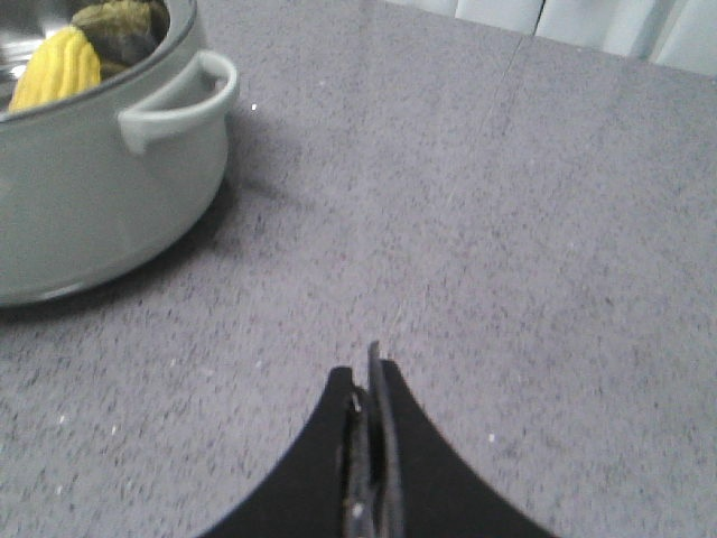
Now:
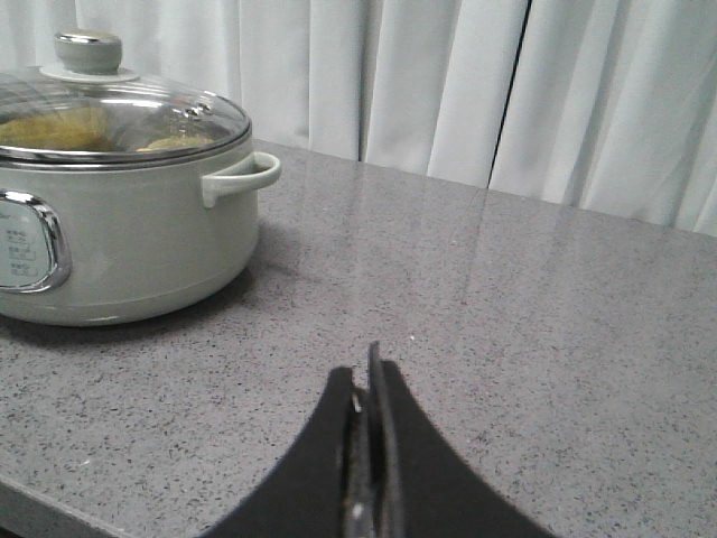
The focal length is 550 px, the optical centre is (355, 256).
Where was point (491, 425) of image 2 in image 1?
[523, 429]
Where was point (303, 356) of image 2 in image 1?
[289, 331]
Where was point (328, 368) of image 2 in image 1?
[322, 351]
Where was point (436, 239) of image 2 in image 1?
[464, 126]
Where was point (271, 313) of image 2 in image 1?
[250, 262]
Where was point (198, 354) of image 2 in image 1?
[157, 334]
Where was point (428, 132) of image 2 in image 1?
out of view
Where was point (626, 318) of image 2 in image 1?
[702, 246]
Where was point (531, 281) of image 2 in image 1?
[583, 192]
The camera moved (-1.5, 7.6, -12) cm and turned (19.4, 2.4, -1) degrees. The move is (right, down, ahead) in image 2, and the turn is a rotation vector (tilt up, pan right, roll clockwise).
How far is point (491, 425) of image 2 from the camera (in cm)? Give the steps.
In image 1: (523, 429)
Lens distortion: small
Without the rotation = (523, 429) rotated by (-19.4, -2.4, 1) degrees = (522, 668)
Disparity in y = 668 - 425 = 243 px
Pixels from centre = 668 - 256 = 412 px
Depth = (focal length · move down - pixels from centre · move ahead) / disparity = (550 · 7.6 - 412 · (-12)) / 243 = (4180 - (-4944)) / 243 = 9124 / 243 = 37.5 cm
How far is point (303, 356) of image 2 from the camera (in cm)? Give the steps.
In image 1: (289, 331)
Lens distortion: small
Without the rotation = (289, 331) rotated by (-19.4, -2.4, 1) degrees = (253, 538)
Disparity in y = 538 - 356 = 182 px
Pixels from centre = 538 - 256 = 282 px
Depth = (focal length · move down - pixels from centre · move ahead) / disparity = (550 · 7.6 - 282 · (-12)) / 182 = (4180 - (-3384)) / 182 = 7564 / 182 = 41.6 cm
